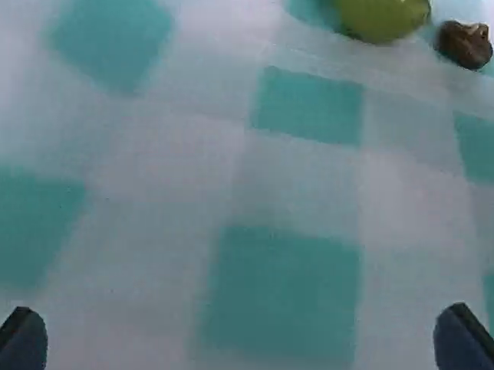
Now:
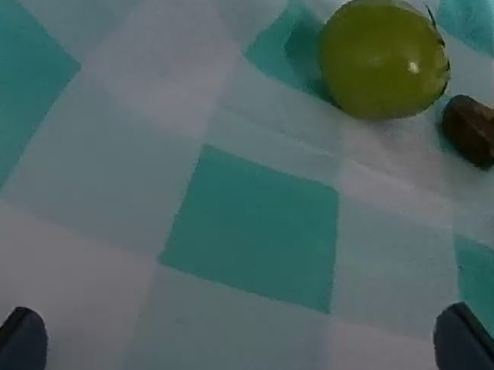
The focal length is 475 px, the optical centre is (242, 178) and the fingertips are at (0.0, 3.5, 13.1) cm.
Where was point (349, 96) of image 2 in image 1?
[359, 28]
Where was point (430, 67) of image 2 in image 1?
out of view
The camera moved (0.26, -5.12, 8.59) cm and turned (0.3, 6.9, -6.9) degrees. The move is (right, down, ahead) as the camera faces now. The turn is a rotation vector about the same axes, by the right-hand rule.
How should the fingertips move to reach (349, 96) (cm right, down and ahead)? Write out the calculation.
Match in image 1: (359, 28)
Lens distortion: too large to triangulate
Depth ≈ 20.5 cm
Right of the camera ≈ 4.7 cm
Down from the camera ≈ -3.7 cm
From the fingertips = (right, down, depth) − fingertips = (4.7, -3.7, 20.5) − (0.0, 3.5, 13.1) = (4.7, -7.2, 7.4) cm
Between the fingers? no
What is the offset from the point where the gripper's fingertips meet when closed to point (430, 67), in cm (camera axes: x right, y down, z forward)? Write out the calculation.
Match in image 1: out of view, so can't triangulate
Depth ≈ 19.3 cm
Right of the camera ≈ 8.3 cm
Down from the camera ≈ -4.9 cm
From the fingertips = (right, down, depth) − fingertips = (8.3, -4.9, 19.3) − (0.0, 3.5, 13.1) = (8.3, -8.4, 6.2) cm
Between the fingers? no
